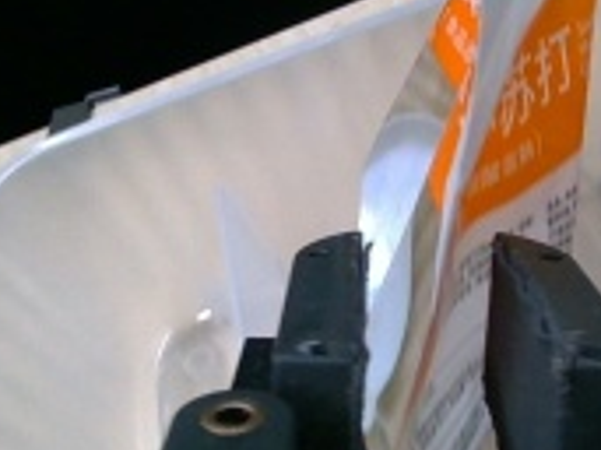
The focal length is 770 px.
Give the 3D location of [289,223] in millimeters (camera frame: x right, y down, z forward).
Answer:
(-3, 0, 262)

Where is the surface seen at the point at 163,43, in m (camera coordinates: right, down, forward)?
(-0.159, -0.212, 0.912)

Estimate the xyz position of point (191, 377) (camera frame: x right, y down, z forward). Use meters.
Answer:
(-0.038, 0.054, 0.273)

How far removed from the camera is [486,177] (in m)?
0.142

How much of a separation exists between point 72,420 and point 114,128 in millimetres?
86

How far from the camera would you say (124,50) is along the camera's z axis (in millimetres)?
909

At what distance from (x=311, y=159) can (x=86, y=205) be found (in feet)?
0.232

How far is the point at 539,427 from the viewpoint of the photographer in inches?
3.06

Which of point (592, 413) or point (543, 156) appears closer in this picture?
point (592, 413)

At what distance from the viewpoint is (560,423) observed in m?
0.072

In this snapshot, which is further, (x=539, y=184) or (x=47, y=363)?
(x=47, y=363)

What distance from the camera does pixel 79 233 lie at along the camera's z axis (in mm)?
242

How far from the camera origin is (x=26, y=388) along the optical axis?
0.209m

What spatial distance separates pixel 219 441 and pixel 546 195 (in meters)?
0.112

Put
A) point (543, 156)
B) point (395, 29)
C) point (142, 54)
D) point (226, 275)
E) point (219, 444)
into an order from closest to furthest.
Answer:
1. point (219, 444)
2. point (543, 156)
3. point (395, 29)
4. point (226, 275)
5. point (142, 54)

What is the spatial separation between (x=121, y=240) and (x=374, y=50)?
0.332ft

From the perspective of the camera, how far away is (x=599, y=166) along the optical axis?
267 millimetres

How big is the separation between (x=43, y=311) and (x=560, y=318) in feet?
0.600

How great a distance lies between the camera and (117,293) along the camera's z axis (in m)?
0.261

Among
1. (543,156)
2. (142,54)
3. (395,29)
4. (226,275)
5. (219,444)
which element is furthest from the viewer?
(142,54)

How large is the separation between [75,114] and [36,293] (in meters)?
0.190

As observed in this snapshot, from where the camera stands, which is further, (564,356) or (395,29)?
(395,29)

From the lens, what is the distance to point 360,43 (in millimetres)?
222
